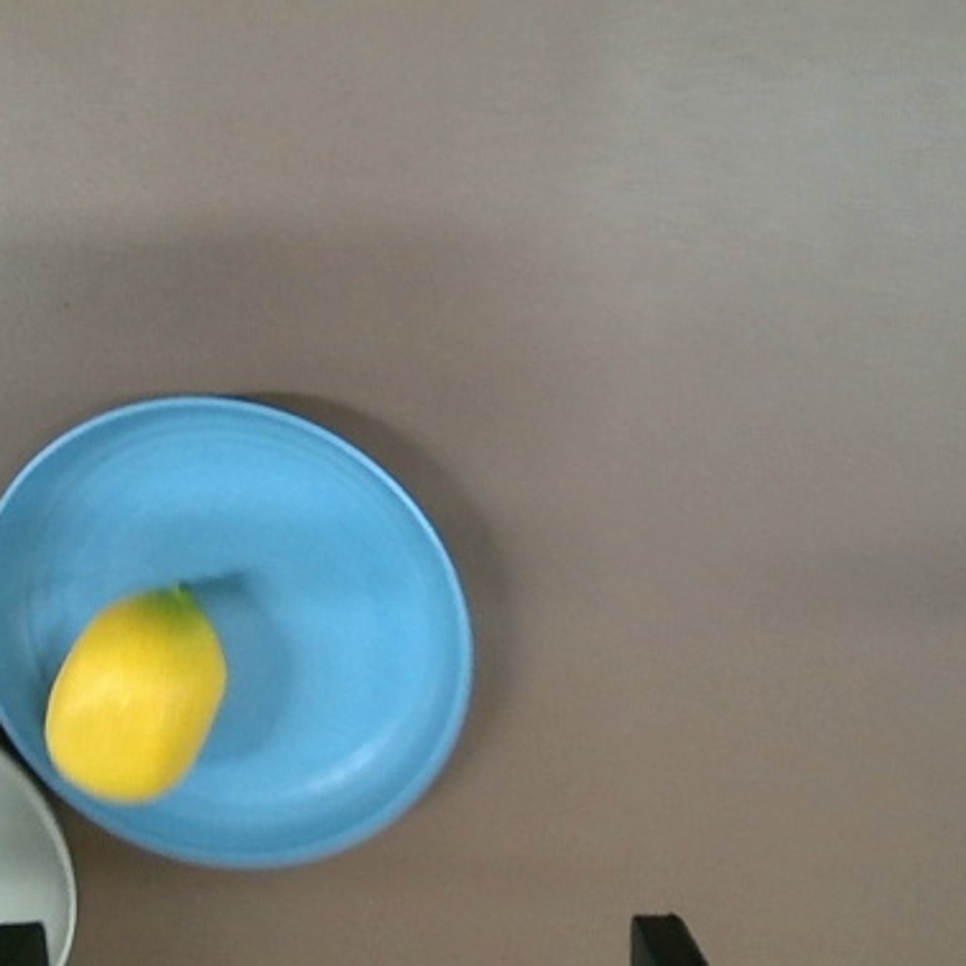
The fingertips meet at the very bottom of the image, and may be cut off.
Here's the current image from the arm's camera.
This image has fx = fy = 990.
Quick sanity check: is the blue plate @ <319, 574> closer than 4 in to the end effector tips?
no
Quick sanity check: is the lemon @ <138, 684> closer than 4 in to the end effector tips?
no
